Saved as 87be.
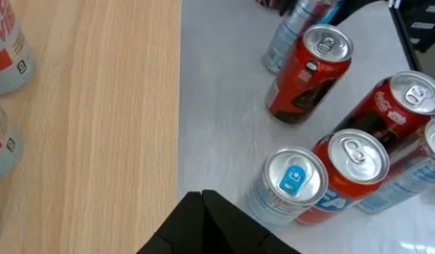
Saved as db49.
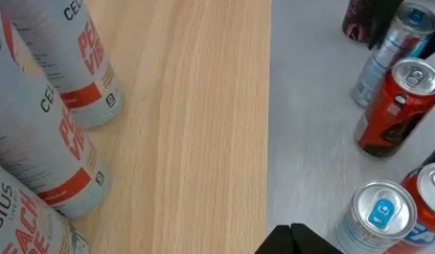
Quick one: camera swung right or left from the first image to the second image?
Left.
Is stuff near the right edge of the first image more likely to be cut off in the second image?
Yes.
